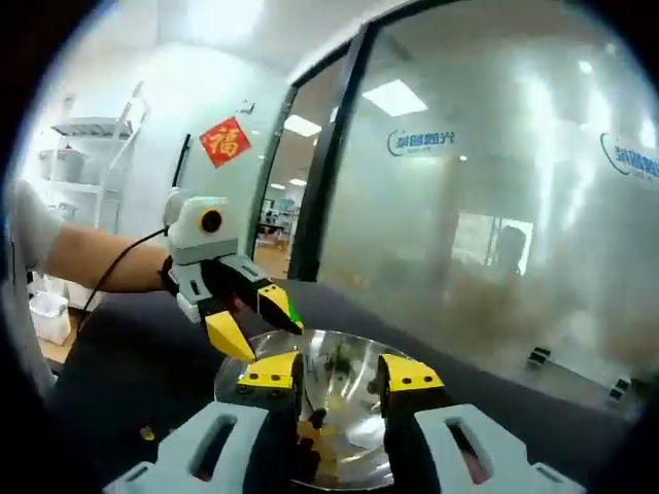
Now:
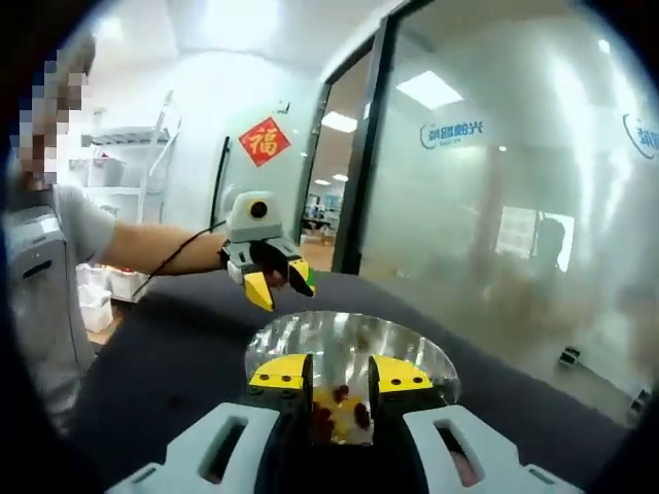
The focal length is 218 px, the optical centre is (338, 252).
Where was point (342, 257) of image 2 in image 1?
[299, 264]
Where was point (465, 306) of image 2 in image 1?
[428, 311]
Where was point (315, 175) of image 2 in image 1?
[272, 179]
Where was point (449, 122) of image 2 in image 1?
[419, 131]
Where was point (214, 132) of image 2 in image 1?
[177, 129]
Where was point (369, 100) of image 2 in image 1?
[336, 105]
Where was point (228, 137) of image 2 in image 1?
[189, 135]
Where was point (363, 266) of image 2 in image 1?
[321, 272]
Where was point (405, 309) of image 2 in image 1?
[365, 316]
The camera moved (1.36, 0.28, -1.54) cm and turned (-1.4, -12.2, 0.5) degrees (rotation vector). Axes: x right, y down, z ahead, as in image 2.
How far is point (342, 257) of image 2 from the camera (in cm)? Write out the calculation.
In image 1: (299, 264)
Lens distortion: small
Corrected for the turn = (299, 264) rotated by (1.4, 12.2, -0.5) degrees = (346, 259)
Parallax in x = 346 − 342 = 4 px, too small to triangulate
Depth by eye ≈ 96.1 cm
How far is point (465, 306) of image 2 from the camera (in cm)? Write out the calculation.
In image 1: (428, 311)
Lens distortion: too large to triangulate
Depth by eye ≈ 47.1 cm
